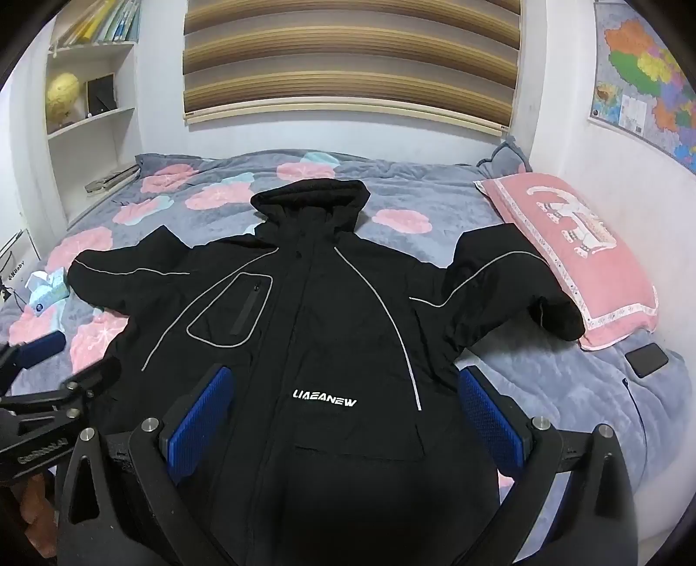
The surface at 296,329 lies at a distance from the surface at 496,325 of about 27.6cm.
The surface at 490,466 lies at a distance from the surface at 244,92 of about 127.1cm.
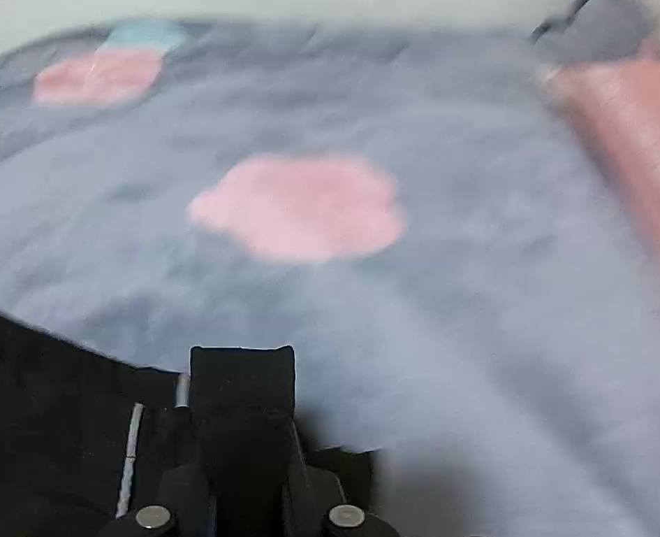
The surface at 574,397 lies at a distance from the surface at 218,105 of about 41.9cm.
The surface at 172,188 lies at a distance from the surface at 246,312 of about 14.5cm.
